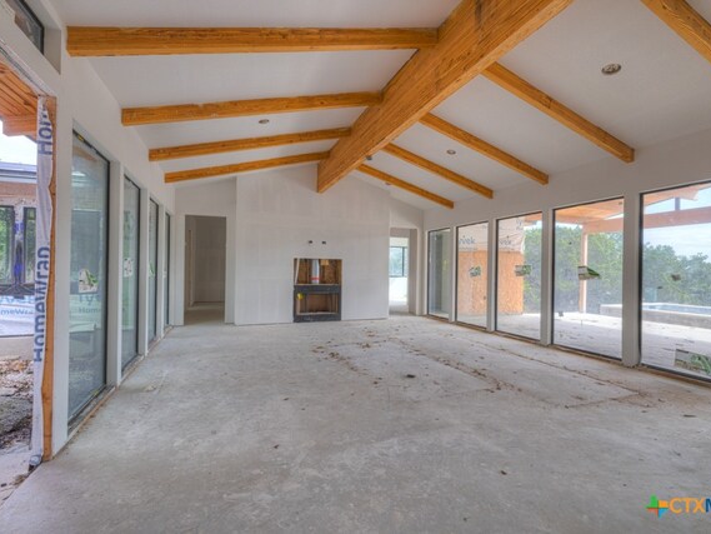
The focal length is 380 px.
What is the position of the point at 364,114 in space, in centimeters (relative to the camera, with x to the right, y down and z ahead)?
(13, -231, 571)

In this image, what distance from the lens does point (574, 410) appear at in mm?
3475

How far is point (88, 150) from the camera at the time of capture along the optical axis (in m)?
3.26

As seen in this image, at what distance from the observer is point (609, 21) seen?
3.22 metres

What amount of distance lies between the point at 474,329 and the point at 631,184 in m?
4.09

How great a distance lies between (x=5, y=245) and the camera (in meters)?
5.07

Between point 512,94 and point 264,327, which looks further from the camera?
point 264,327

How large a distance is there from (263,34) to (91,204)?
6.88 ft

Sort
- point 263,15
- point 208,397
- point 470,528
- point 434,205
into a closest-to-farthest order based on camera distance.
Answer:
point 470,528 < point 263,15 < point 208,397 < point 434,205

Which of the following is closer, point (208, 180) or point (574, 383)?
point (574, 383)

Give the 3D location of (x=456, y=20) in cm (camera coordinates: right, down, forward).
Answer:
(90, -218, 333)

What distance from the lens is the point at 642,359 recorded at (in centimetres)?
505

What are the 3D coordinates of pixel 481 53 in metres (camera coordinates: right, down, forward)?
(1.02, -1.73, 3.04)

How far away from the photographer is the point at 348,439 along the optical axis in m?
2.84

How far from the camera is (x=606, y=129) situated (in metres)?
4.77

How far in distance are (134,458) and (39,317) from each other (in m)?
1.11

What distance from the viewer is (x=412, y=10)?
3222 millimetres

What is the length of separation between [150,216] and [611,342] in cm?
759

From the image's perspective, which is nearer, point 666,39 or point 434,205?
point 666,39

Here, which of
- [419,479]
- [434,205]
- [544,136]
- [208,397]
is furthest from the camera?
[434,205]

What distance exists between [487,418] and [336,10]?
3.62 metres

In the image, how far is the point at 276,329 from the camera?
7.67m

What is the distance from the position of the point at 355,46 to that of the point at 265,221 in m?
5.41
